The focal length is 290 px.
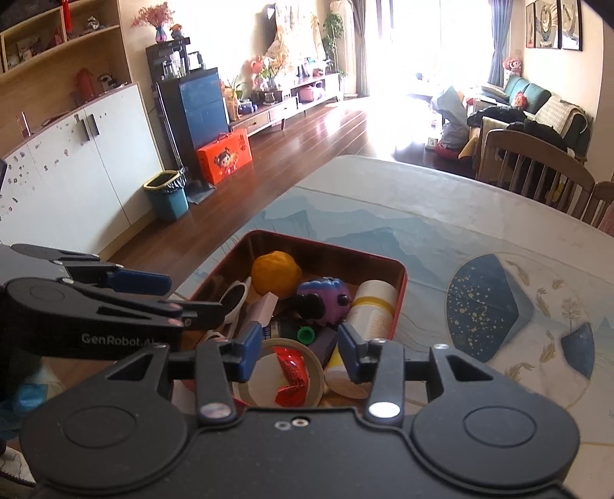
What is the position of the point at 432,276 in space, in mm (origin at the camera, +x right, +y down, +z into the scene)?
(166, 18, 336)

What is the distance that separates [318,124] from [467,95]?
1.998 metres

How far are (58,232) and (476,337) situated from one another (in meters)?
1.910

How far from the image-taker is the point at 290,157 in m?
2.452

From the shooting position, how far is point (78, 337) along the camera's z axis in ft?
0.275

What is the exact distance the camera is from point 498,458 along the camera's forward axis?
3.5cm

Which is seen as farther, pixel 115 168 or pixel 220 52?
pixel 220 52

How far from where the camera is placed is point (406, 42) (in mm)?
3275

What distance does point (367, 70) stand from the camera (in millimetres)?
3747

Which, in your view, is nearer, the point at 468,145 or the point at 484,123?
the point at 484,123

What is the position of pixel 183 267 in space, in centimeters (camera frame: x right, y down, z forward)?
(-65.3, 2.9, 148.9)

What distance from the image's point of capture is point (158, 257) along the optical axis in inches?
61.84

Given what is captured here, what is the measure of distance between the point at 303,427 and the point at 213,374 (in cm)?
3.1

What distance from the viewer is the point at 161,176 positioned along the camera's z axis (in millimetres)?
1773

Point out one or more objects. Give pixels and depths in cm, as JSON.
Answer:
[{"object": "round lid", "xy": [268, 377], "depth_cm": 22.6}, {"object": "red wrapper", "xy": [291, 374], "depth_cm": 21.0}, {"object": "small green cap", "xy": [306, 334], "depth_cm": 26.9}]

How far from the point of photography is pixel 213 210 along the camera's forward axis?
188.7 cm

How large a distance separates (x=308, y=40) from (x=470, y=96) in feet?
7.281

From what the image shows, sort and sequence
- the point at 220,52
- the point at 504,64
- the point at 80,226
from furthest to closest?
the point at 504,64
the point at 220,52
the point at 80,226
